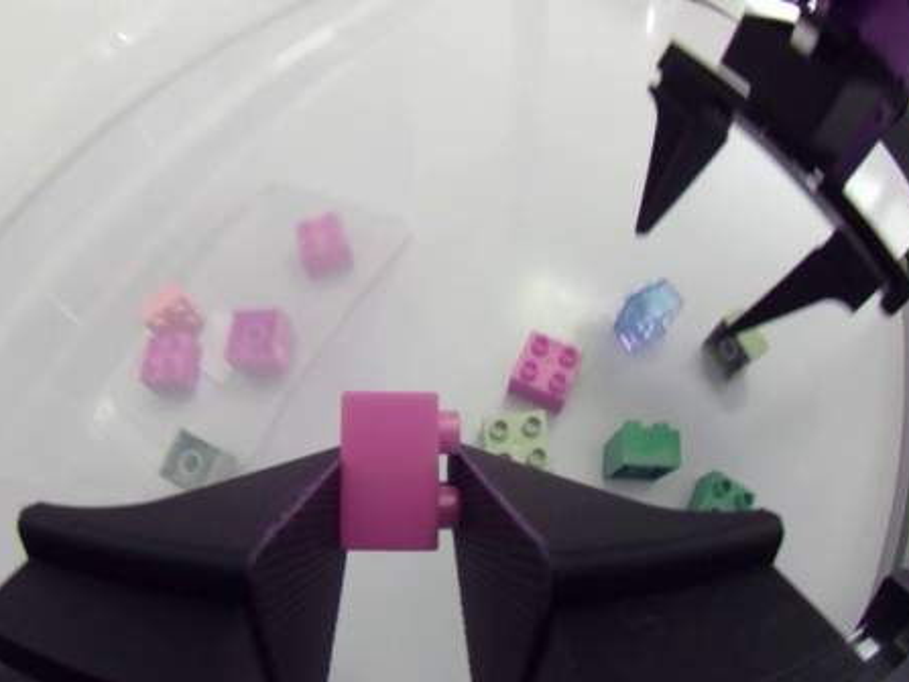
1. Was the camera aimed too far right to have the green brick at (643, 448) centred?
no
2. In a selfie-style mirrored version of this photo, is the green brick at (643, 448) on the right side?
no
